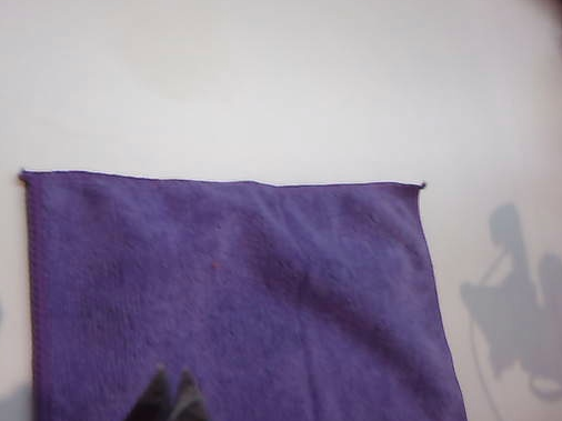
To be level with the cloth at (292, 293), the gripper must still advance 15.4 cm.
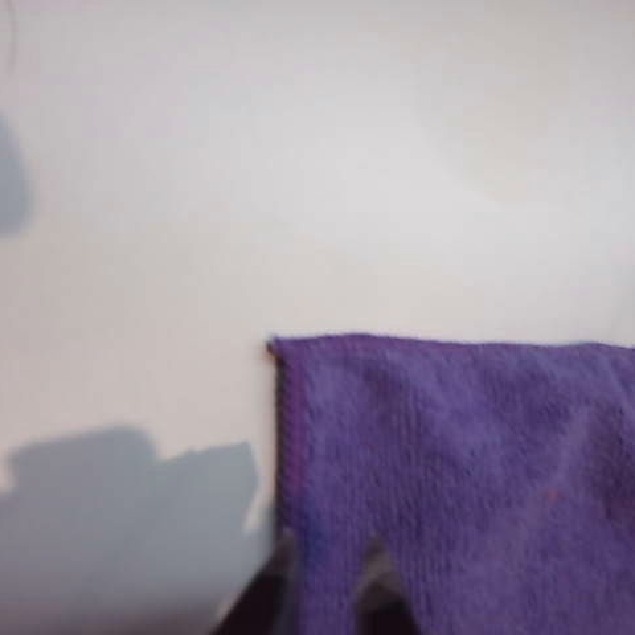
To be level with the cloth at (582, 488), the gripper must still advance 8.4 cm.
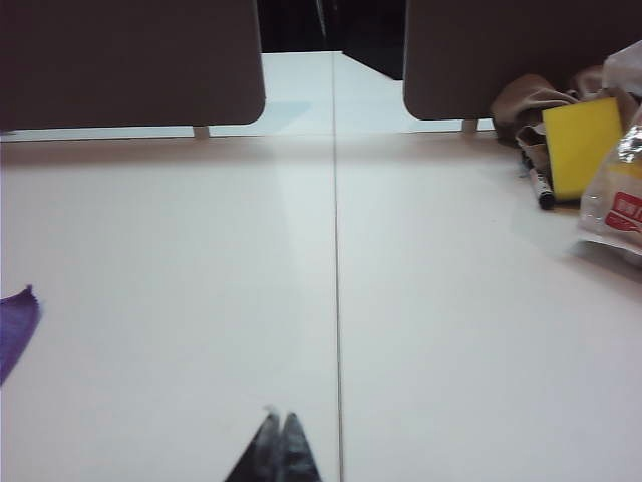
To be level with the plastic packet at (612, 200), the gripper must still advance 27.4 cm.
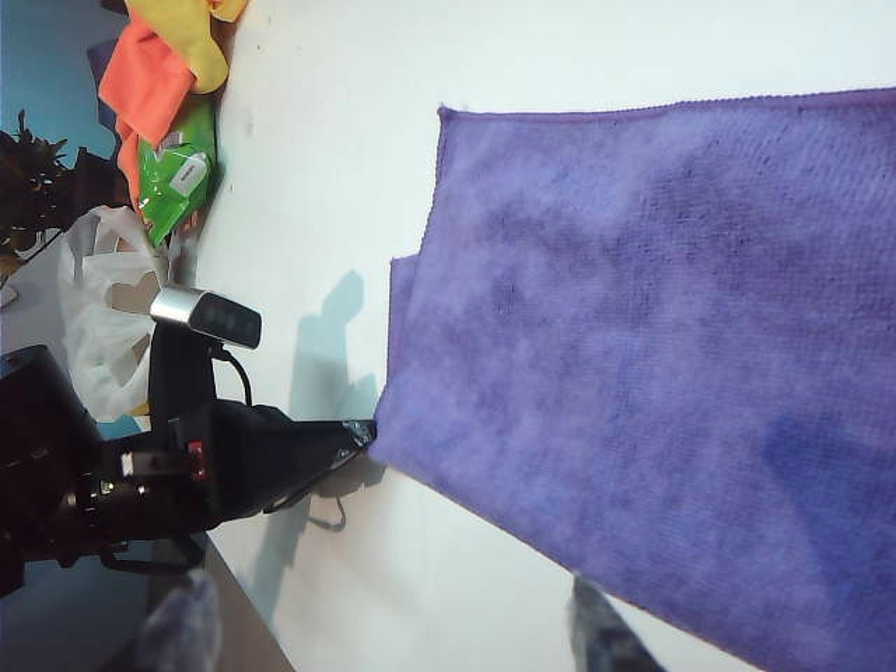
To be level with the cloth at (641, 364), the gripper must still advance 12.1 cm.
